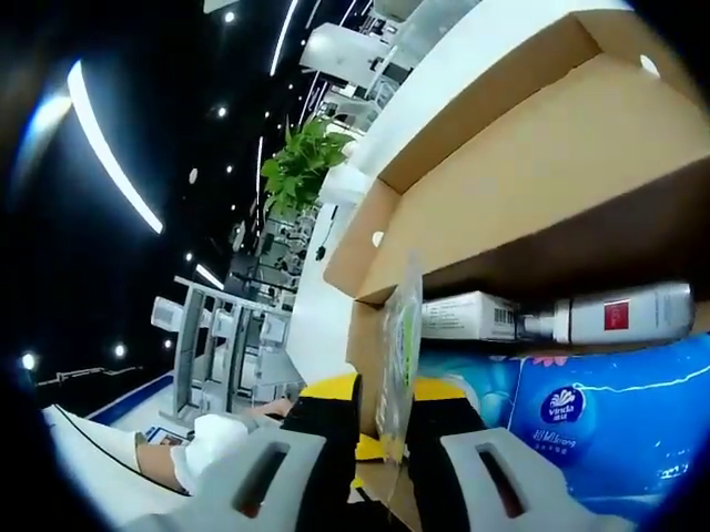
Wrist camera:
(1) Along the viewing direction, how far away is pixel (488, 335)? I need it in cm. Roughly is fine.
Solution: Somewhere near 12 cm.
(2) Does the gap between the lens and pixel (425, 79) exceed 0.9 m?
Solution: no
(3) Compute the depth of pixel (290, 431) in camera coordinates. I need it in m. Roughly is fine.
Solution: It's roughly 0.06 m from the lens.
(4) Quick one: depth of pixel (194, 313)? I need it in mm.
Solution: The camera is 1879 mm from pixel (194, 313).
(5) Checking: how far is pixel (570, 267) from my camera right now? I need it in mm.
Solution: It's about 86 mm away.
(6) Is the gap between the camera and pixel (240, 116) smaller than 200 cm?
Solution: no
